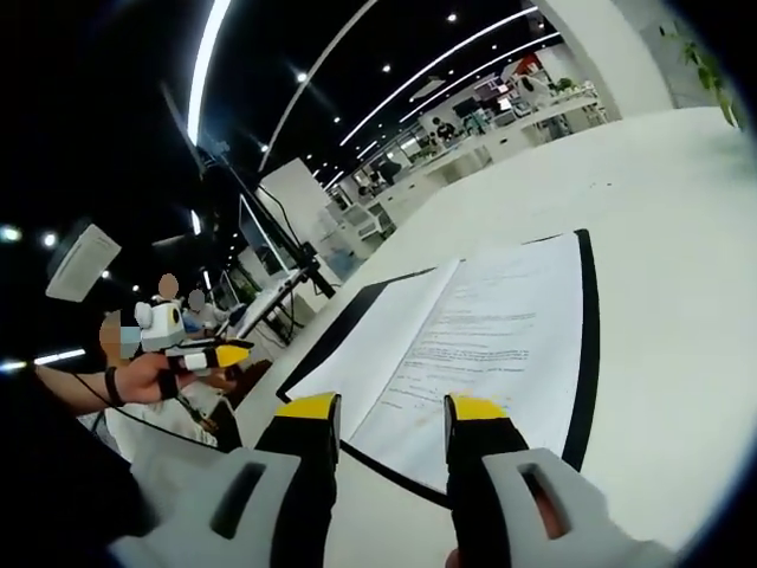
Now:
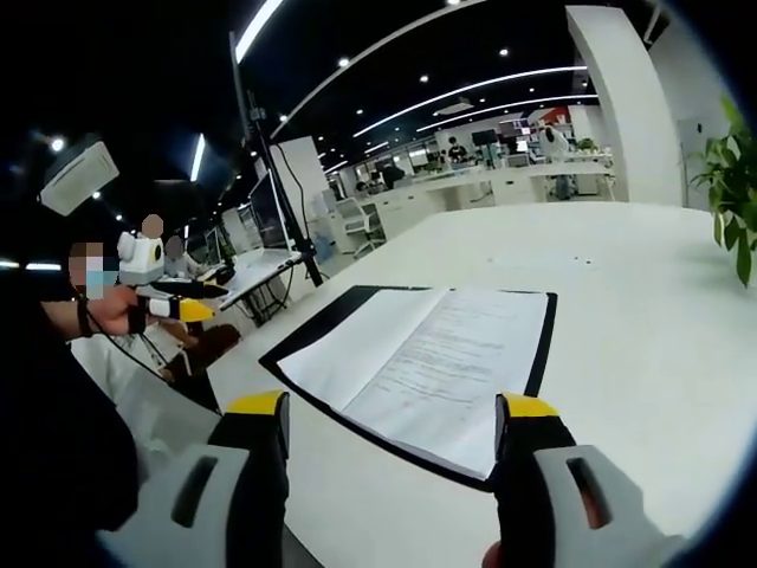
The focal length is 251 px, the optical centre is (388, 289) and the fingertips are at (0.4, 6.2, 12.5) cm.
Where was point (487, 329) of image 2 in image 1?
[510, 296]
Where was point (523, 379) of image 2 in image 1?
[574, 346]
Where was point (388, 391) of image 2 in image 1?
[399, 407]
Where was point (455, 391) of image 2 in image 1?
[481, 392]
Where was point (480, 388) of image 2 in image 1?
[514, 383]
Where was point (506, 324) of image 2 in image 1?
[532, 283]
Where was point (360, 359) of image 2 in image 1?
[369, 369]
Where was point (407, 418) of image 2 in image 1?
[422, 441]
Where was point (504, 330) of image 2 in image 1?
[531, 292]
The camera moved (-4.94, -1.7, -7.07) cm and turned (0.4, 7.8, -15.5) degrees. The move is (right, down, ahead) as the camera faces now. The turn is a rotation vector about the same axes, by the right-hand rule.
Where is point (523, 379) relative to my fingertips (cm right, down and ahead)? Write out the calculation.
Same point in image 1: (574, 346)
Lens distortion: too large to triangulate
Estimated depth ≈ 23.3 cm
Right of the camera ≈ 14.8 cm
Down from the camera ≈ 9.8 cm
From the fingertips = (right, down, depth) - fingertips = (14.8, 9.8, 23.3) - (0.4, 6.2, 12.5) = (14.4, 3.6, 10.8) cm
Between the fingers? no
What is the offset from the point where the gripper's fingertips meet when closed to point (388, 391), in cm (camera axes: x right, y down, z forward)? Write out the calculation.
Same point in image 1: (399, 407)
Lens distortion: small
Corrected for the turn = (399, 407) rotated by (-0.4, -7.8, 15.5) degrees = (332, 405)
Disparity in x = 332 - 388 = -56 px
Pixels from centre = 332 - 388 = -56 px
Depth = (focal length · move right - pixels from centre · move ahead) / disparity = (251 · (-4.94) - (-56) · (-7.07)) / (-56) = (-1239.94 - 395.92) / (-56) = -1635.86 / (-56) = 29.2 cm
Right of the camera ≈ 0.0 cm
Down from the camera ≈ 12.6 cm
From the fingertips = (right, down, depth) - fingertips = (0.0, 12.6, 29.2) - (0.4, 6.2, 12.5) = (-0.4, 6.4, 16.7) cm
Between the fingers? no
